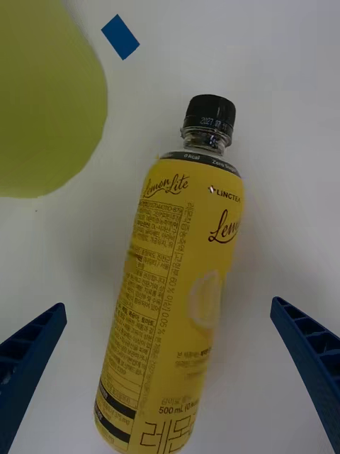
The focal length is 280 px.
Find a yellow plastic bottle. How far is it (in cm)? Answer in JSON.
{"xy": [178, 297], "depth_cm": 14.4}
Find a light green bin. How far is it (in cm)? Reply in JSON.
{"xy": [42, 99], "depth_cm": 16.1}
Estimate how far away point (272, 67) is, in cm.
19.6
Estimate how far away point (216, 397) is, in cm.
19.6
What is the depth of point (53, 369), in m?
0.233
